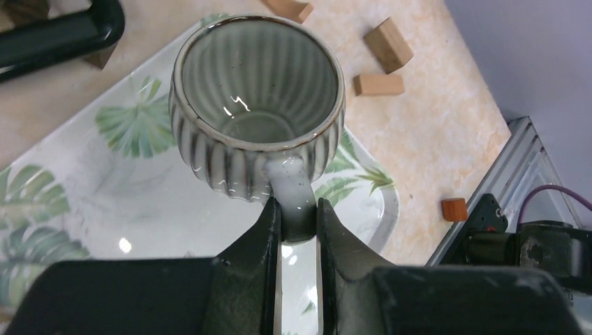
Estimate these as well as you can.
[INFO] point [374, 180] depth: 37.3 cm
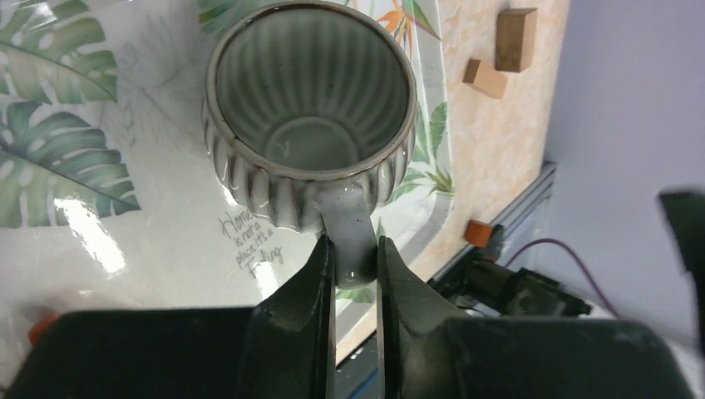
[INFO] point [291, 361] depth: 5.7 cm
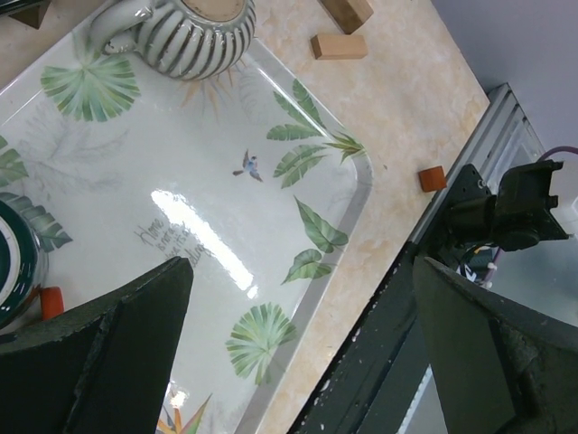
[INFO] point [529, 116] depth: 69.1 cm
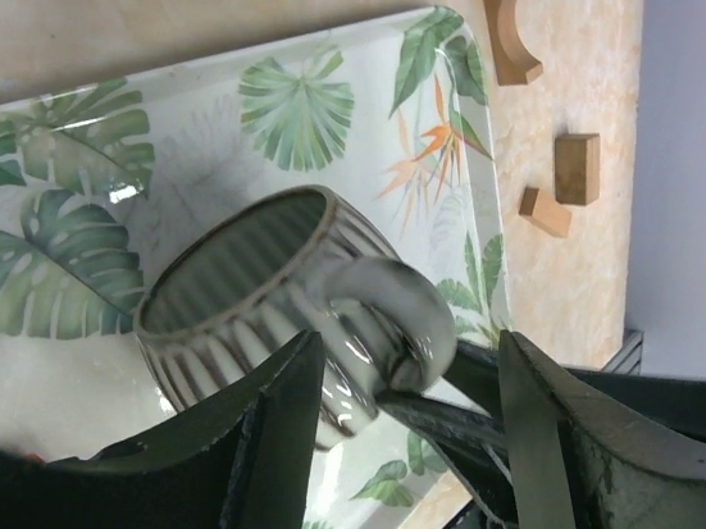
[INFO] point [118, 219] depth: 22.4 cm
